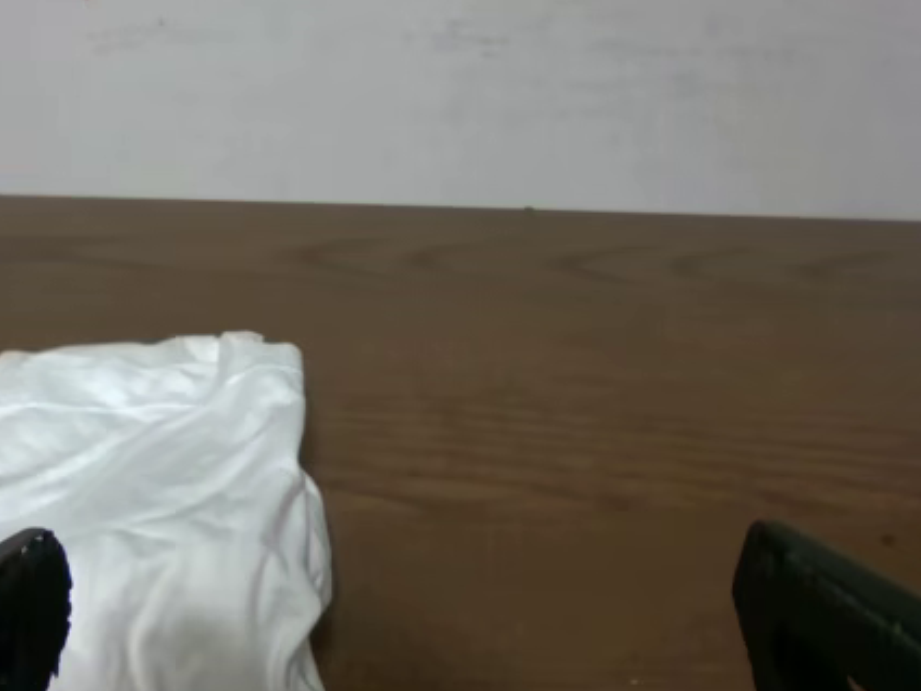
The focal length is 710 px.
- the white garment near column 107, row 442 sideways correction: Left 4.4in
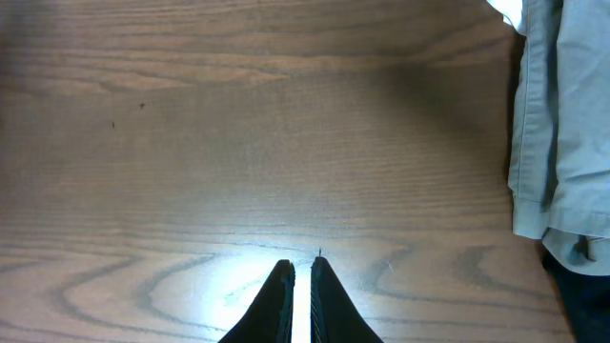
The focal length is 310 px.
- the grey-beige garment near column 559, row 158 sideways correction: Right 8.3in
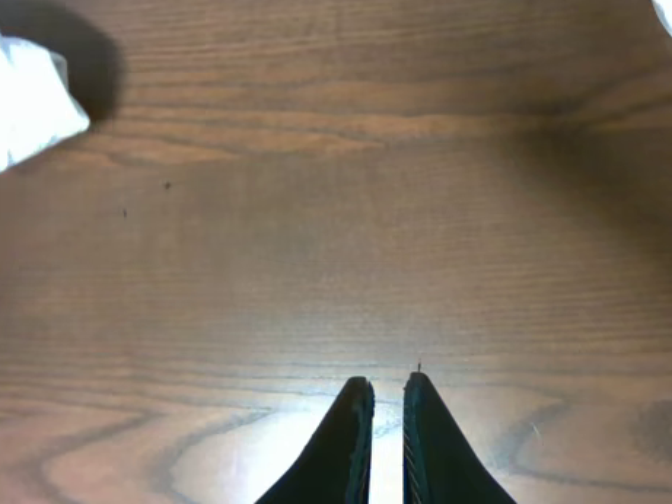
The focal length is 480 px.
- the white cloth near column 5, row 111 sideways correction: Left 10.0in
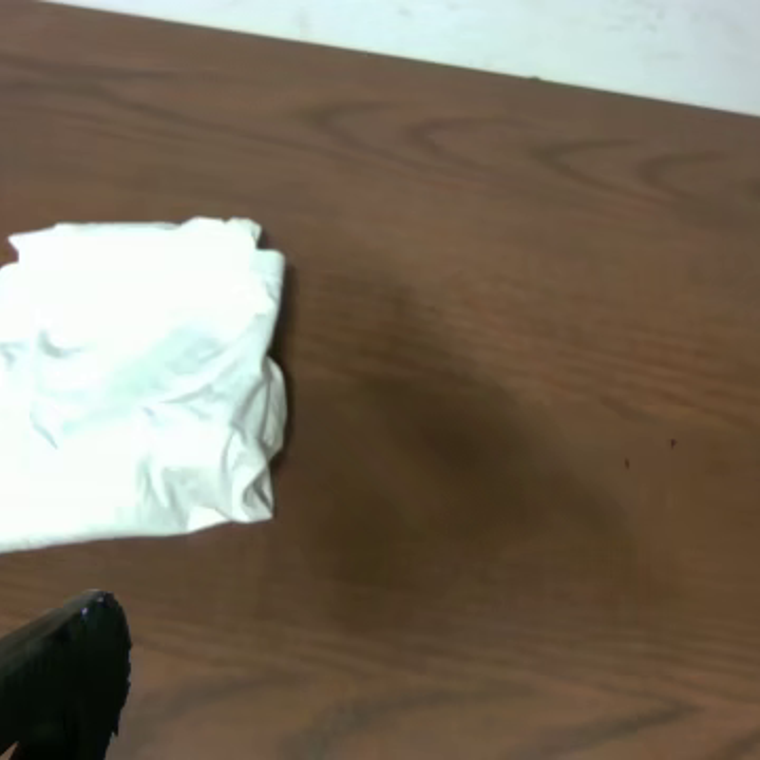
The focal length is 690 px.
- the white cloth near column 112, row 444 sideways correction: Left 6.6in
